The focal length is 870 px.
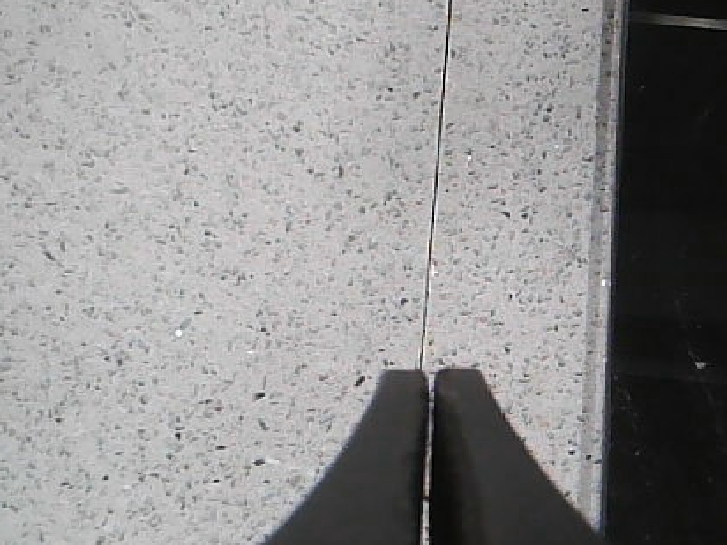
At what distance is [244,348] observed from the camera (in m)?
0.276

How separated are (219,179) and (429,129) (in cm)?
7.0

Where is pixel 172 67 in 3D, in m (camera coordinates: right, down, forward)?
(-0.063, -0.068, 0.291)

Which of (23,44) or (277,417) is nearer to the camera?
(277,417)

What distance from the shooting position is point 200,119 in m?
0.288

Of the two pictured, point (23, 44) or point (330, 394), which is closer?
point (330, 394)

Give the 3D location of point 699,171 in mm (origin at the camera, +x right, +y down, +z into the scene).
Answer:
(111, -33, 281)

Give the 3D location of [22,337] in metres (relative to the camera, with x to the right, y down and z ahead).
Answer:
(-0.103, 0.019, 0.278)

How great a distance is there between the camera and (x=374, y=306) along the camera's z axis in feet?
0.908

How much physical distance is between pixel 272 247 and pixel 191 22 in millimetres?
82

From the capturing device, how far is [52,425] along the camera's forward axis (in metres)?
0.274

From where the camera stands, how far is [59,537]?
270 mm

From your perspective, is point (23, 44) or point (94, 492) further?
point (23, 44)

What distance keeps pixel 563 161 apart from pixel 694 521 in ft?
0.388

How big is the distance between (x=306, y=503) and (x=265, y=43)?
230 mm

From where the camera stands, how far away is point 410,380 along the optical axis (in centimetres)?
11.1

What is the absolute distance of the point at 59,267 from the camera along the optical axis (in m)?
0.281

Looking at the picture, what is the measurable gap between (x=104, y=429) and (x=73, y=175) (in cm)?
8.0

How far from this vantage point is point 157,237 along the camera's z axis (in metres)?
0.282

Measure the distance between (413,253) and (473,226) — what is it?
2.1 centimetres

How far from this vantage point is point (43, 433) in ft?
0.899
